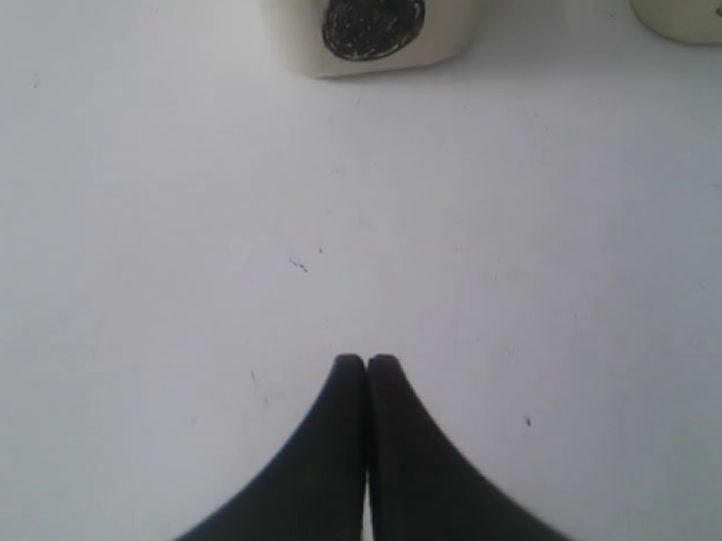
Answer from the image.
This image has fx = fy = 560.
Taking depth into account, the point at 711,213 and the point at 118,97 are 406 millimeters apart.
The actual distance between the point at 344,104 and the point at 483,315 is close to 188 millimeters.
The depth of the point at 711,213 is 350 millimeters.
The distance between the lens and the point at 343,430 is 87 millimeters.
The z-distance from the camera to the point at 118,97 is 408 millimeters.
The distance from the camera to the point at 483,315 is 313 millimeters.
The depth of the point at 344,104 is 402 millimeters.
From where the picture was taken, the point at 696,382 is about 293 millimeters away.
